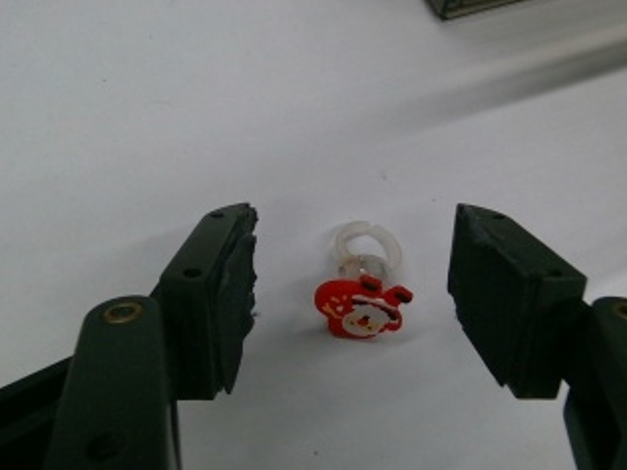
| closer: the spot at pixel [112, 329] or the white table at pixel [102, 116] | the spot at pixel [112, 329] |
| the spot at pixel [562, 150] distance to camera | 15 centimeters |
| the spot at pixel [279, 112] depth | 15 centimeters |
